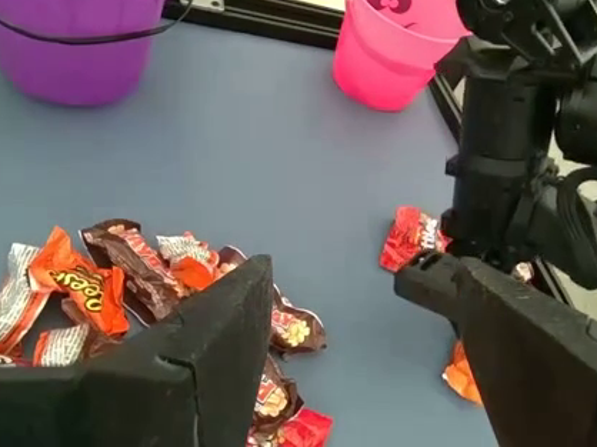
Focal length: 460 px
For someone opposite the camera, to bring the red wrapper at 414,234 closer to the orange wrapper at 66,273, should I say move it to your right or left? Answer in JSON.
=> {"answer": "right"}
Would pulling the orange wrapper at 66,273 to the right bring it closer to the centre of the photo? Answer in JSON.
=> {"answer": "yes"}
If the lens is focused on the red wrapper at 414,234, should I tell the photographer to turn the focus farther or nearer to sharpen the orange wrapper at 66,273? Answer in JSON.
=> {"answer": "nearer"}
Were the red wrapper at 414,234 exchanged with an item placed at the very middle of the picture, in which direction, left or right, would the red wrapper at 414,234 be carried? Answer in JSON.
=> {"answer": "left"}
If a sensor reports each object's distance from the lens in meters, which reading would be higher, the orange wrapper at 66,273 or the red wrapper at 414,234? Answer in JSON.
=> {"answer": "the red wrapper"}
